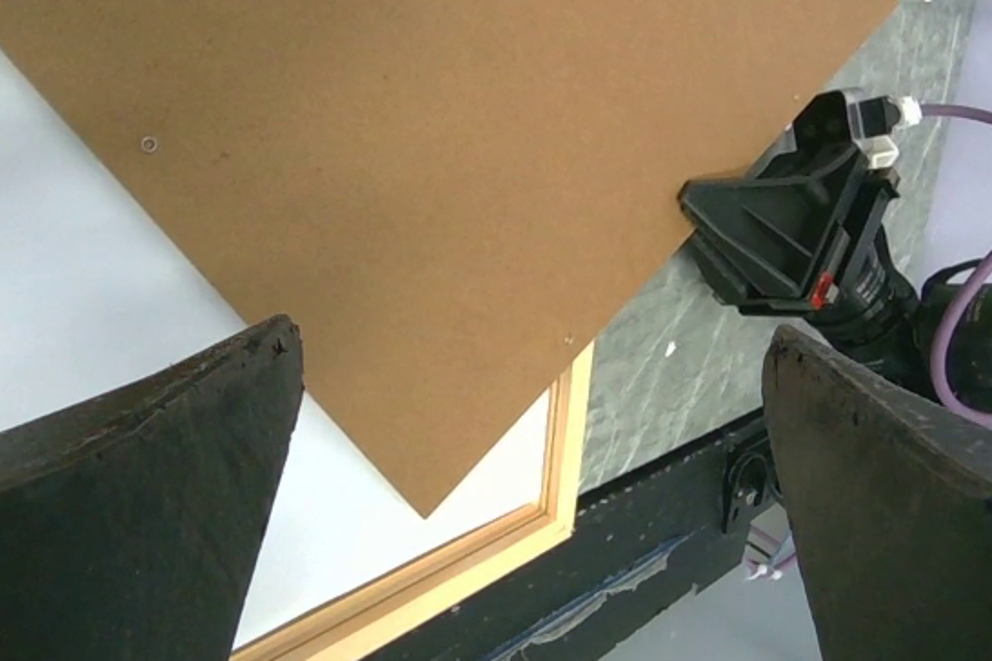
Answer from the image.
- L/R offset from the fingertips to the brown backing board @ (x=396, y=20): 0.050 m left
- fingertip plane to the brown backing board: 0.137 m
